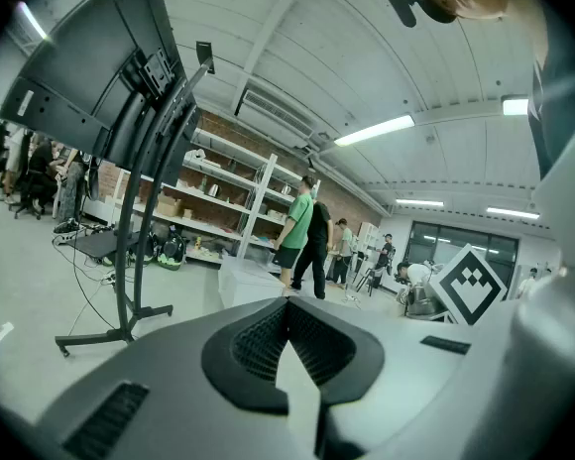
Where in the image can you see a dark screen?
[89,64]

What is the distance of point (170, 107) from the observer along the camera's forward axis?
513mm

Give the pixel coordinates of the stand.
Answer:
[123,258]

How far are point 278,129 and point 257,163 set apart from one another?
2.605 feet

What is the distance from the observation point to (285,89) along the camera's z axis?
72.24 inches

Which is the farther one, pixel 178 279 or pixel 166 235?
pixel 166 235

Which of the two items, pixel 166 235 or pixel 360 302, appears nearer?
pixel 166 235

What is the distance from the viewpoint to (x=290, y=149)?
3139 mm

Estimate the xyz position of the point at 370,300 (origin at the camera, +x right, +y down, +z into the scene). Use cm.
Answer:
(197.9, 171.6, 317.9)

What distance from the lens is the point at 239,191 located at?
2.881 meters

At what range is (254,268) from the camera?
189.4 centimetres

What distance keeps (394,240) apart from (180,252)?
6.654 meters

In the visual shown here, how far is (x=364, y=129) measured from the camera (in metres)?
1.699

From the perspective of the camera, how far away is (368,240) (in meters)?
4.885

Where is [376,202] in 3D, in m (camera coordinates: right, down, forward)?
(2.977, -0.894, 4.570)

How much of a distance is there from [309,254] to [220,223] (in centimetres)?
180.7

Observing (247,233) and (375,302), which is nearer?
(247,233)

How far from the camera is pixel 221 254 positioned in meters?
2.453

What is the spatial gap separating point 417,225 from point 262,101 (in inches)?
250.95
